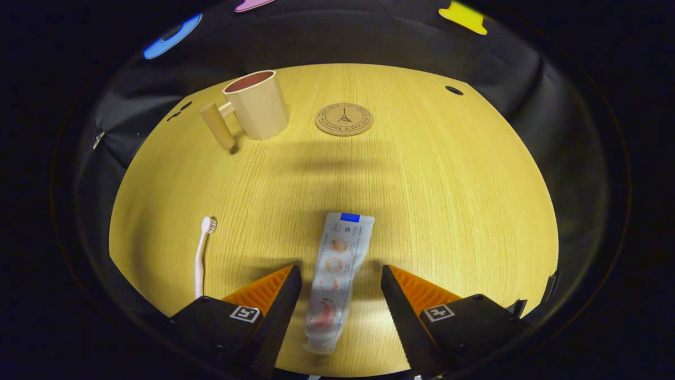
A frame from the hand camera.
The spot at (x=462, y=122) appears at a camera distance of 259 mm.
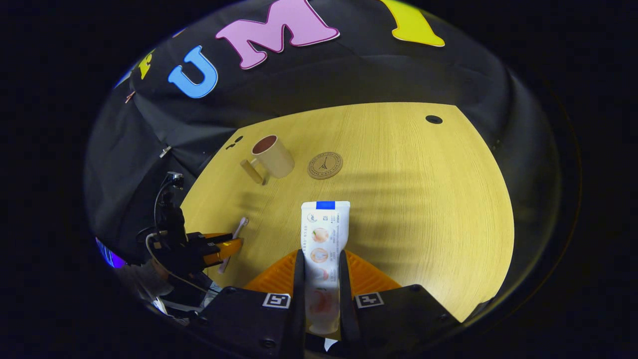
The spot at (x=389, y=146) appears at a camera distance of 364 mm.
